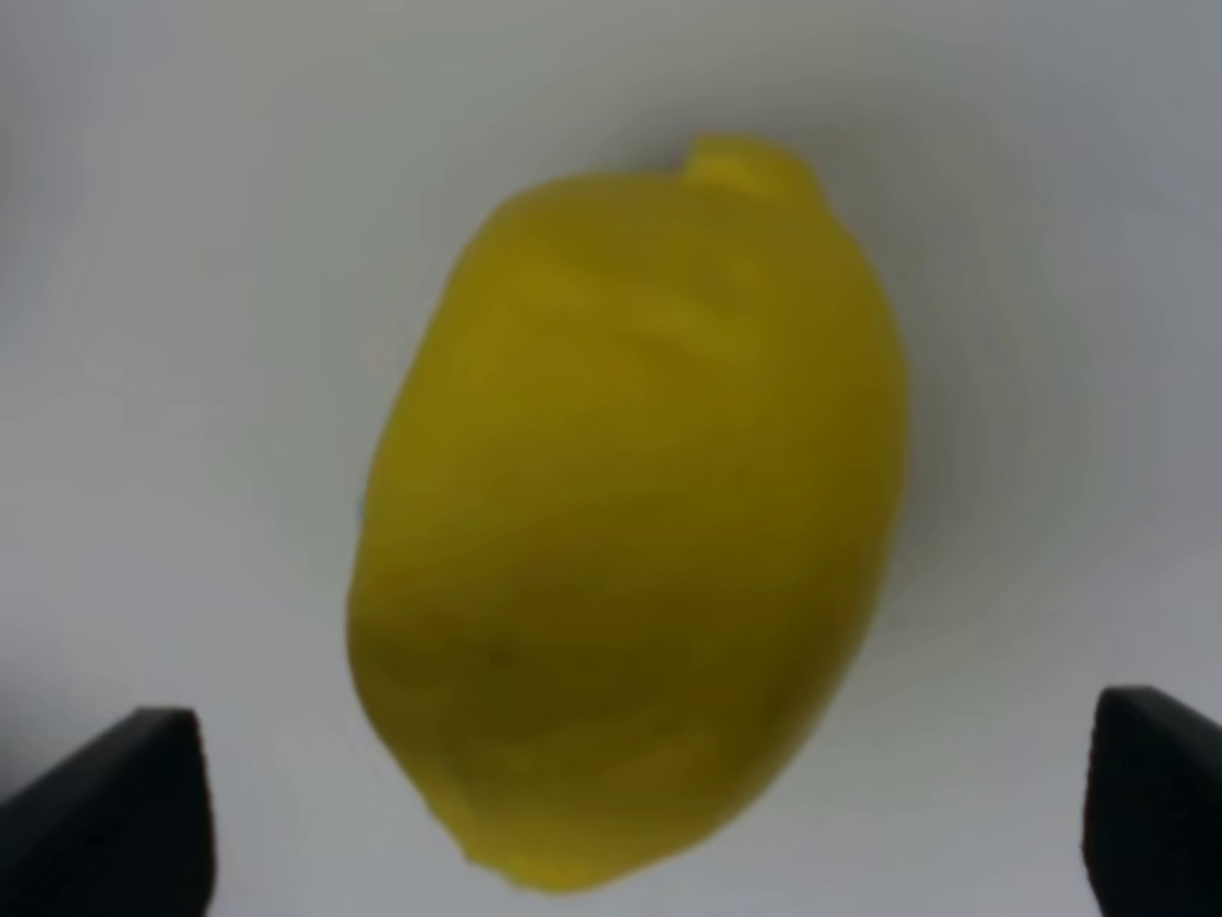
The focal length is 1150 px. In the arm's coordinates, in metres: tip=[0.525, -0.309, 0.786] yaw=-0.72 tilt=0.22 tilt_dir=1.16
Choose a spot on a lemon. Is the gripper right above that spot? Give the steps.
Lemon: at (623, 516)
Spot straight below the gripper: (653, 762)
Gap right in the picture ≈ -0.003 m
Gap up in the picture ≈ 0.026 m
Picture right, in the arm's axes = (cos(yaw), sin(yaw)) = (cos(-0.72), sin(-0.72)) = (0.752, -0.659)
Picture up, in the arm's axes = (-sin(yaw), cos(yaw)) = (0.659, 0.752)
Move = gap right · picture right + gap up · picture up = -0.003 · (0.752, -0.659) + 0.026 · (0.659, 0.752) = (0.015, 0.022) m
New position = tip + move = (0.525, -0.309) + (0.015, 0.022) = (0.540, -0.287) m
Distance to move = √(0.015² + 0.022²) = 0.027 m
Lined up (within 0.02 m)? 0.027 ≥ 0.02, so no
